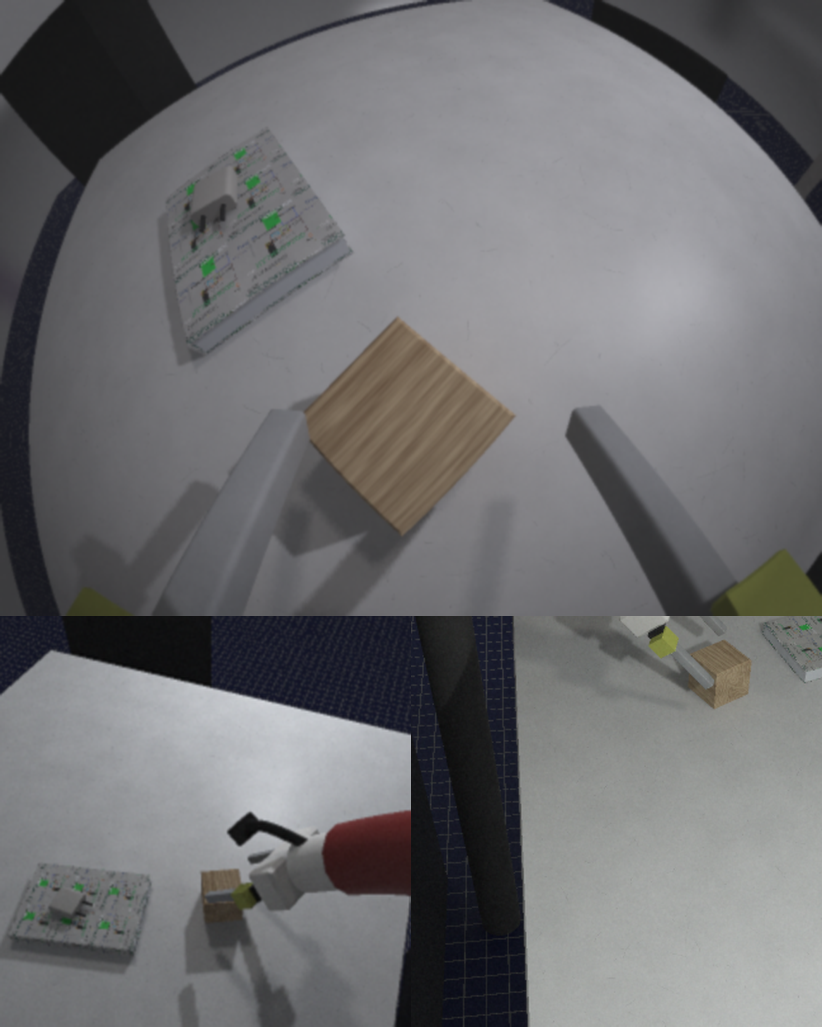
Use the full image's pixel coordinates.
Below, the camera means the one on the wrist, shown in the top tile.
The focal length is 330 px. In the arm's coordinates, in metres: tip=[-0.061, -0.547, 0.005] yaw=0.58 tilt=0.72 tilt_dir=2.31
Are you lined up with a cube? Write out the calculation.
Cube: pixel (403, 426)
Where the gripper would land if lowered straight down: (443, 432)
Offset right in the image ≈ -0.014 m
Offset up in the image ≈ 0.002 m
Image right, in the arm's axes = (cos(yaw), sin(yaw)) = (cos(0.58), sin(0.58)) = (0.836, 0.548)
Image up, in the arm's axes = (-sin(yaw), cos(yaw)) = (-0.548, 0.836)
Move = offset right × image right + offset up × image up = -0.014 × (0.836, 0.548) + 0.002 × (-0.548, 0.836) = (-0.013, -0.006) m
Goal = tip + move = (-0.061, -0.547) + (-0.013, -0.006) = (-0.074, -0.553) m
Distance to move = √((-0.013)² + (-0.006)²) = 0.014 m
Lined up (within 0.02 m)? 0.014 < 0.02, so yes
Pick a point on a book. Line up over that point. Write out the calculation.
Book: pixel (249, 244)
Where the gripper would land if lowered straight down: (443, 432)
Offset right in the image ≈ -0.124 m
Offset up in the image ≈ 0.114 m
Image right, in the arm's axes = (cos(yaw), sin(yaw)) = (cos(0.58), sin(0.58)) = (0.836, 0.548)
Image up, in the arm's axes = (-sin(yaw), cos(yaw)) = (-0.548, 0.836)
Move = offset right × image right + offset up × image up = -0.124 × (0.836, 0.548) + 0.114 × (-0.548, 0.836) = (-0.166, 0.027) m
Goal = tip + move = (-0.061, -0.547) + (-0.166, 0.027) = (-0.227, -0.520) m
Distance to move = √((-0.166)² + 0.027²) = 0.168 m
Lined up before moving (within 0.02 m)? 0.168 ≥ 0.02, so no
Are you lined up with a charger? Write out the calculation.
Charger: pixel (214, 198)
Where the gripper would land if lowered straight down: (443, 432)
Offset right in the image ≈ -0.160 m
Offset up in the image ≈ 0.150 m
Image right, in the arm's axes = (cos(yaw), sin(yaw)) = (cos(0.58), sin(0.58)) = (0.836, 0.548)
Image up, in the arm's axes = (-sin(yaw), cos(yaw)) = (-0.548, 0.836)
Move = offset right × image right + offset up × image up = -0.160 × (0.836, 0.548) + 0.150 × (-0.548, 0.836) = (-0.216, 0.038) m
Goal = tip + move = (-0.061, -0.547) + (-0.216, 0.038) = (-0.277, -0.509) m
Distance to move = √((-0.216)² + 0.038²) = 0.219 m
Lined up (within 0.02 m)? 0.219 ≥ 0.02, so no
